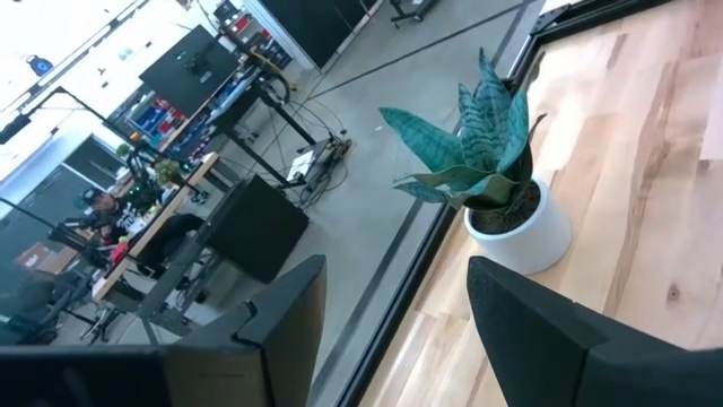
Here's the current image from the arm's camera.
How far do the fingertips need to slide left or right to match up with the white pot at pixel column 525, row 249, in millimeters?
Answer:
Probably 162mm to the right.
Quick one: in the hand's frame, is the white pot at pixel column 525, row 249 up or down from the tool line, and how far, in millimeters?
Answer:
Move 122mm down.
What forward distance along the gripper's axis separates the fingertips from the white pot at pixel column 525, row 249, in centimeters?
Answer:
25.8cm along the approach axis.
